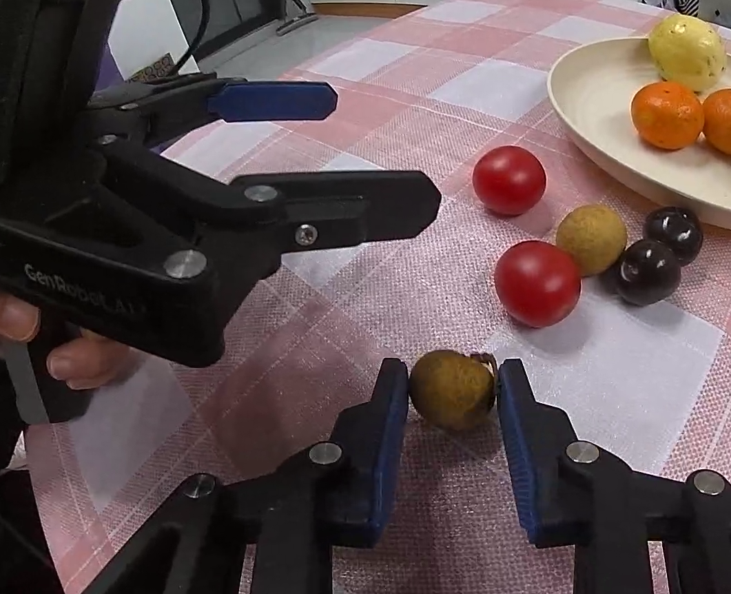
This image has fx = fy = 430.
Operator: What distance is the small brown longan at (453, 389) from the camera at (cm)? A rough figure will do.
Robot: 11 cm.
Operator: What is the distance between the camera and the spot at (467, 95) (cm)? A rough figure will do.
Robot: 25 cm.
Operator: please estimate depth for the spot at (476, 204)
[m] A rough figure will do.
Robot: 0.18 m.
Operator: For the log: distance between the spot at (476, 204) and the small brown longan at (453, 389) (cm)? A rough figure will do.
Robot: 10 cm.
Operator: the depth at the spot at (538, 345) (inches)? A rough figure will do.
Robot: 5 in.
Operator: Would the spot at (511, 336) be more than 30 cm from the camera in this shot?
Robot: No.
